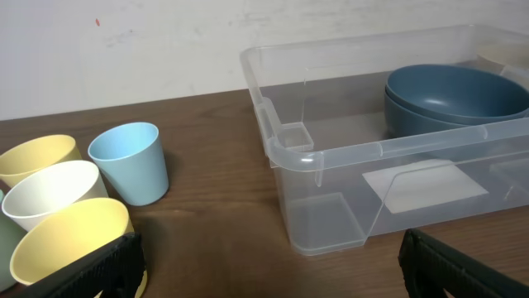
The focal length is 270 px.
Is the blue bowl at (x=456, y=94) neither left of the centre nor in the exact middle of the photo?
Yes

After the wrist spins the camera 360 degrees about its viewing axis, where does the white cup at (x=67, y=183) appear, right or left?
Left

If this image were rotated 180 degrees, which side of the white cup at (x=67, y=183) would the gripper be on, right or left?
Left

To push the pale yellow cup at (x=48, y=150) toward the gripper, which side of it should your hand go on, right or left, as seen from the camera?
Left

After flipping this image so left swaps with right, is the container at (x=368, y=185) on the right or left?
Left

